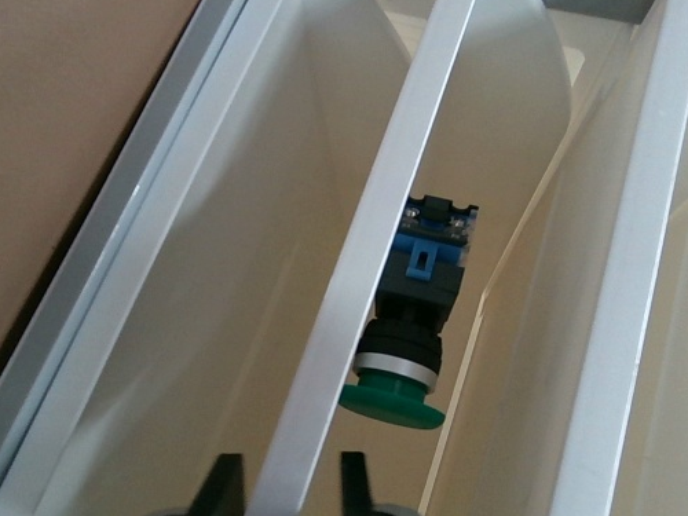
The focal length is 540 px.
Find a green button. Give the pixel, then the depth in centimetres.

(x=394, y=402), 16.6 centimetres

